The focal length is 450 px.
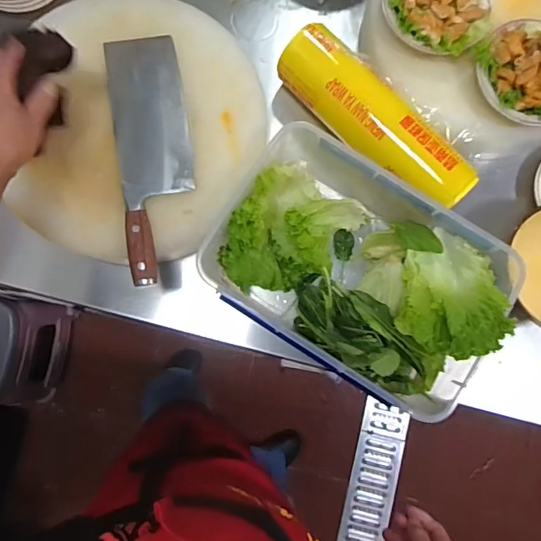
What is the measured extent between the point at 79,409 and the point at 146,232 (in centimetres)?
83.6

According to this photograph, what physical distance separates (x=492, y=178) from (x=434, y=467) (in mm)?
974

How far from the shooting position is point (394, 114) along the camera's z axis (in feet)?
1.92

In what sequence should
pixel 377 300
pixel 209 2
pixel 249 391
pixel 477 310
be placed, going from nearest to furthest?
1. pixel 477 310
2. pixel 377 300
3. pixel 209 2
4. pixel 249 391

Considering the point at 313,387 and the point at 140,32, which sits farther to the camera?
the point at 313,387

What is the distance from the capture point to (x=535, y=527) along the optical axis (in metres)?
1.28

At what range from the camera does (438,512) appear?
130.5cm

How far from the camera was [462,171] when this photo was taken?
1.900 ft

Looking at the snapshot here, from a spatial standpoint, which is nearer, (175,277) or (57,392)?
(175,277)

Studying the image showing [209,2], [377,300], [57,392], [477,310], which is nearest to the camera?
[477,310]

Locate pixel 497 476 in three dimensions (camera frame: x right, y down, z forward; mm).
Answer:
(664, 603, 1315)

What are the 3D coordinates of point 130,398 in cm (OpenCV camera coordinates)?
(-38.9, 35.5, 124.7)

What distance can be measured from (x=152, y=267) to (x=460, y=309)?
379mm

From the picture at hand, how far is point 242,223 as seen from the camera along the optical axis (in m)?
0.55

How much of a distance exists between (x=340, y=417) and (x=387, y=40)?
3.325 feet

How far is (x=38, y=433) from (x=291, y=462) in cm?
66.8

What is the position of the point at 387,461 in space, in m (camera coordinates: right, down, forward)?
(0.327, 0.535, 1.261)

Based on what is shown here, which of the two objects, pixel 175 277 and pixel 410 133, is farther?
pixel 175 277

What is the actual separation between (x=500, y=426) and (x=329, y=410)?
517mm

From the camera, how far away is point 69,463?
1.15 metres

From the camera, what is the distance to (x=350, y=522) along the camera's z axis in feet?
3.98

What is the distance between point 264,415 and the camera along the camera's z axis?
4.208 ft

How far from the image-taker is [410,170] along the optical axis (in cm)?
59.4
